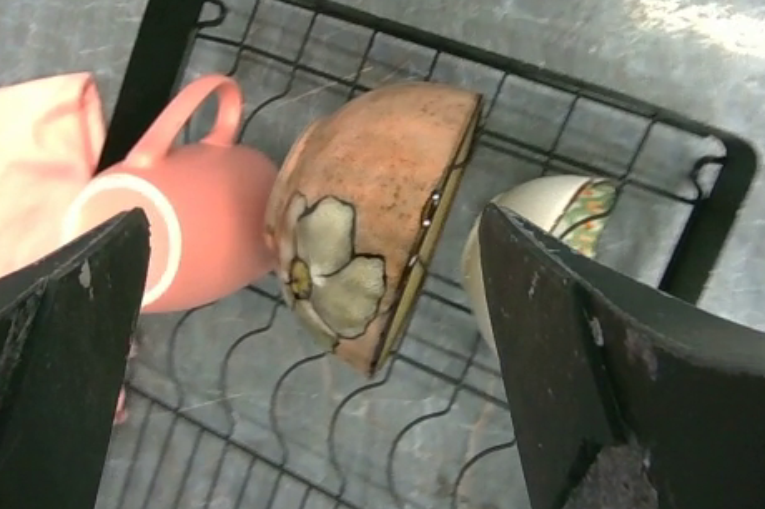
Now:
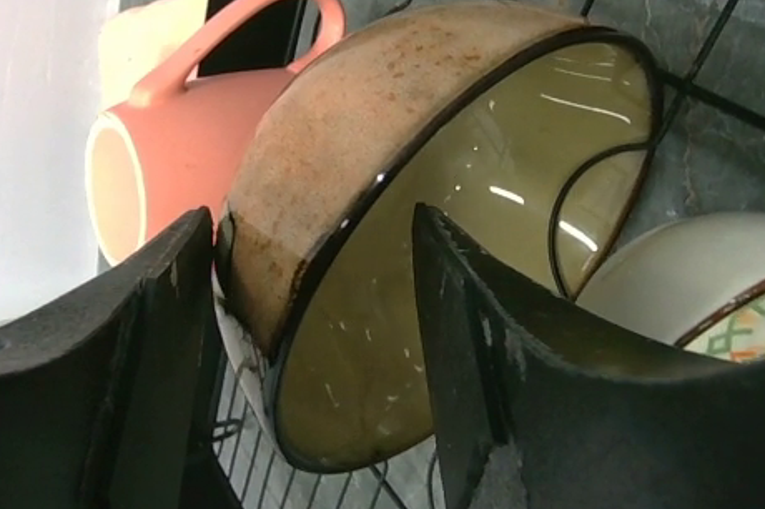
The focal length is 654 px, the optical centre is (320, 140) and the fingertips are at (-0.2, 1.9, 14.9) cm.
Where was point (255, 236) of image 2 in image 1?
[380, 204]
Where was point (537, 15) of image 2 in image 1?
[461, 88]
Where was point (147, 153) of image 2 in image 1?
[174, 201]
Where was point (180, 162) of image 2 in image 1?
[196, 210]
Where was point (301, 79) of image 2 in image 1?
[354, 123]
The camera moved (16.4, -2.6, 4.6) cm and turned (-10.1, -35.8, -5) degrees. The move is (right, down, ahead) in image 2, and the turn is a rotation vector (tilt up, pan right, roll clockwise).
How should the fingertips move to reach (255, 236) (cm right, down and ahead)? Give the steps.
Same point in image 1: (380, 204)
Lens distortion: small
With the camera's turn undone = (380, 204) rotated by (10.1, 35.8, 5) degrees = (886, 115)
Parallax in x = 886 − 255 = 631 px
Pixels from centre = 886 − 320 = 566 px
Depth = (focal length × move right − pixels from centre × move ahead) ÷ parallax = (654 × 16.4 − 566 × 4.6) ÷ 631 = (10725.6 − 2603.6) ÷ 631 = 8122 ÷ 631 = 12.9 cm
Right of the camera = (x − centre x) × depth ÷ focal length = (255 − 320) × 12.9 ÷ 654 = -1.3 cm
Down from the camera = (y − centre y) × depth ÷ focal length = (236 − 140) × 12.9 ÷ 654 = 1.9 cm
From the fingertips = (right, down, depth) − fingertips = (-1.3, 1.9, 12.9) − (-0.2, 1.9, 14.9) = (-1.1, 0.0, -2.0) cm
Between the fingers? maybe
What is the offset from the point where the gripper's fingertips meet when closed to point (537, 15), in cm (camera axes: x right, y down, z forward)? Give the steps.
Same point in image 1: (461, 88)
Lens distortion: small
With the camera's turn undone = (461, 88) rotated by (10.1, 35.8, 5) degrees = (1080, -46)
Parallax in x = 1080 − 537 = 543 px
Pixels from centre = 1080 − 320 = 760 px
Depth = (focal length × move right − pixels from centre × move ahead) ÷ parallax = (654 × 16.4 − 760 × 4.6) ÷ 543 = (10725.6 − 3496) ÷ 543 = 7229.6 ÷ 543 = 13.3 cm
Right of the camera = (x − centre x) × depth ÷ focal length = (537 − 320) × 13.3 ÷ 654 = 4.4 cm
Down from the camera = (y − centre y) × depth ÷ focal length = (15 − 140) × 13.3 ÷ 654 = -2.5 cm
From the fingertips = (right, down, depth) − fingertips = (4.4, -2.5, 13.3) − (-0.2, 1.9, 14.9) = (4.6, -4.4, -1.6) cm
Between the fingers? no
